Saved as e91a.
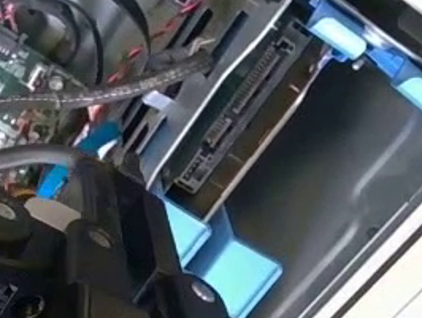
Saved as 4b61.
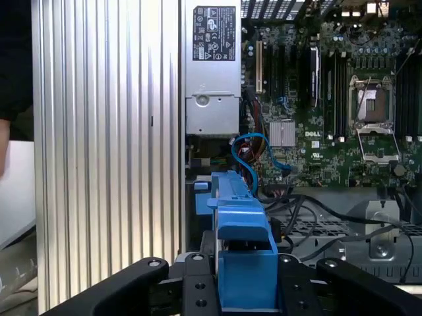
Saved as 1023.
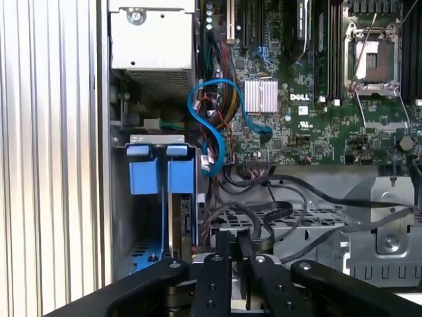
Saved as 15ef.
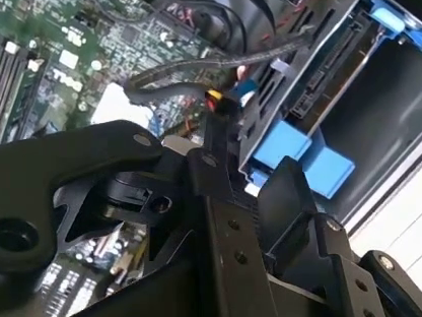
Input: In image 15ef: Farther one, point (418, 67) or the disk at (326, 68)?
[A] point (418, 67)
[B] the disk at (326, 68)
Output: A
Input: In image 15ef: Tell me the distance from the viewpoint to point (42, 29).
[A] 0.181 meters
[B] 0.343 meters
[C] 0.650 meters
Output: B
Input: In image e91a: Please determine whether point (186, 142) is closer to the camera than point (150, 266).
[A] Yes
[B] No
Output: B
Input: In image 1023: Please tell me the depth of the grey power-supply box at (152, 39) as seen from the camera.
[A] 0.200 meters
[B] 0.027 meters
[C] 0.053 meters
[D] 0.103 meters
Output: A
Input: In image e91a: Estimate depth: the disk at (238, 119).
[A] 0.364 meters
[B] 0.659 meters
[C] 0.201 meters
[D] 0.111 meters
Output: C
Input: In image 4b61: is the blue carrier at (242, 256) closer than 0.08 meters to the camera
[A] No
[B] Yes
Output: A
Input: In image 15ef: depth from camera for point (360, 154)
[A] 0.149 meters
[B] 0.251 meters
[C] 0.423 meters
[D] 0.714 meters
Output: B
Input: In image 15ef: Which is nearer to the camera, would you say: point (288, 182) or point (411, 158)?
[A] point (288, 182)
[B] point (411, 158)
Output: A
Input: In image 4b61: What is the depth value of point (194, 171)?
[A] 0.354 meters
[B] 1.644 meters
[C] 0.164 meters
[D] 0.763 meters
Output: A
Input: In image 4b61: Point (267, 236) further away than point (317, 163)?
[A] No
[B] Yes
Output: A
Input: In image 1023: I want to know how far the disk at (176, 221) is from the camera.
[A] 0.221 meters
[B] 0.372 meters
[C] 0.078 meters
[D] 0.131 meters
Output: A
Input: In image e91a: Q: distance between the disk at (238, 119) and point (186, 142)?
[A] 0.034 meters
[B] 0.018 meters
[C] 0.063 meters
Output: B
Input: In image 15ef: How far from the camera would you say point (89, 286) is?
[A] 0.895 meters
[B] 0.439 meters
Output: B
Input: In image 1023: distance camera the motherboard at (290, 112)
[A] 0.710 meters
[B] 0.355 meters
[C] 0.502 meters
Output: B
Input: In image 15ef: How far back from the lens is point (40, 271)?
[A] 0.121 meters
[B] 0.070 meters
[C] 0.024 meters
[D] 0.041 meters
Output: B
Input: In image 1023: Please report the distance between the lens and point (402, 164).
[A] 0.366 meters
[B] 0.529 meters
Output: A
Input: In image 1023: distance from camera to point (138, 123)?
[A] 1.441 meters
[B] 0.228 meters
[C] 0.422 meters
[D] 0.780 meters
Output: B
